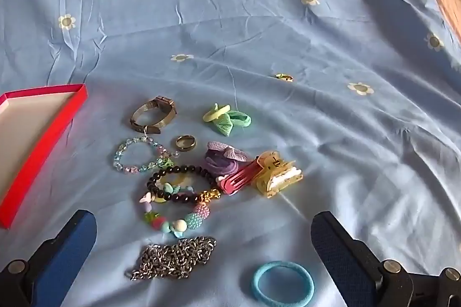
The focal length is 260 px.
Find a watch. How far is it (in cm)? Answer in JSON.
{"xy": [161, 102], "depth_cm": 37.7}
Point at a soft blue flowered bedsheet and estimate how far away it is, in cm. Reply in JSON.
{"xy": [397, 136], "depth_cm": 22.9}
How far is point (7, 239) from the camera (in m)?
0.214
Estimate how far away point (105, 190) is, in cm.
26.4
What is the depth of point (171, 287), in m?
0.158
